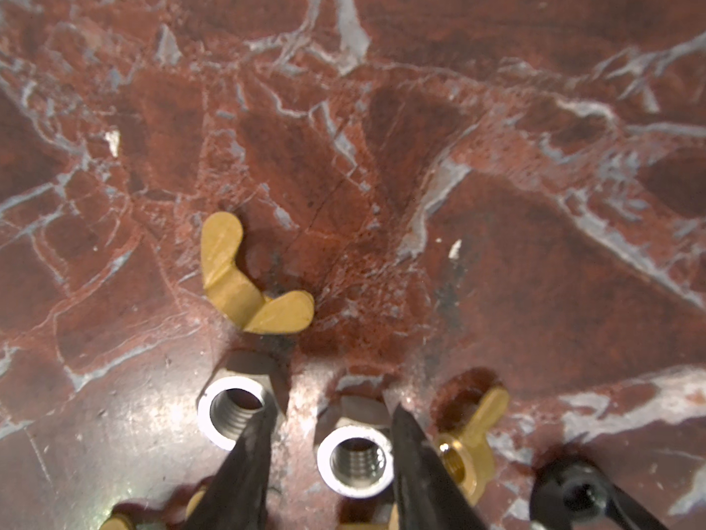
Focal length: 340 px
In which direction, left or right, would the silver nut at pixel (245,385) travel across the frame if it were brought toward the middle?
right

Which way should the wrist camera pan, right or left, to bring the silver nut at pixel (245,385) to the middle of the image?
left

